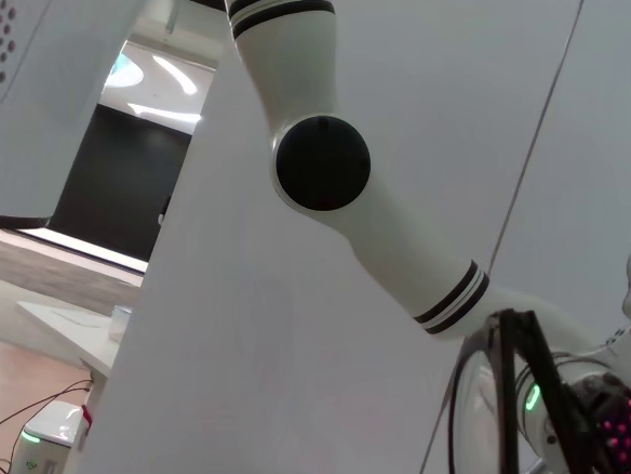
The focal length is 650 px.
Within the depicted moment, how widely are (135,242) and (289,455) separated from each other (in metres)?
2.04

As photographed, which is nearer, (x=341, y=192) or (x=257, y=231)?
(x=341, y=192)

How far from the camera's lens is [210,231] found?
0.70 meters

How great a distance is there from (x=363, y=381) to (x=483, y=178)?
9.73 inches

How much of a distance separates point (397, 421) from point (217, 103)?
0.39 metres

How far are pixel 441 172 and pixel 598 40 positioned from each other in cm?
21.5

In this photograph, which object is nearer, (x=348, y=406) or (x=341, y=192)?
(x=341, y=192)

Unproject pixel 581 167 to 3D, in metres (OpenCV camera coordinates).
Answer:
(0.277, -0.072, 0.682)

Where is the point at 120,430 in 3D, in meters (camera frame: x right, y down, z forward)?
(-0.205, 0.203, 0.695)

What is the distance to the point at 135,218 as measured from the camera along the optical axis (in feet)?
8.53

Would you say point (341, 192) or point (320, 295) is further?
point (320, 295)

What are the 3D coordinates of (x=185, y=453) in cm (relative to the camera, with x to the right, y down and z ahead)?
(-13.6, 22.7, 68.9)

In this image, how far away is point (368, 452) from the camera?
2.216ft

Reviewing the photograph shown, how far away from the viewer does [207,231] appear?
70.1 cm

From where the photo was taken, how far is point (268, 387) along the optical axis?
0.69 meters

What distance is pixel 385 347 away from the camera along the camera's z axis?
0.68m

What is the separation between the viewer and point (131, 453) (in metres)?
0.69

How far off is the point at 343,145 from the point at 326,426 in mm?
380

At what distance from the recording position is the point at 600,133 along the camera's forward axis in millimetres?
683

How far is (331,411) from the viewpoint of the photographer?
0.68m

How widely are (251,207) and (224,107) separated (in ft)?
0.37
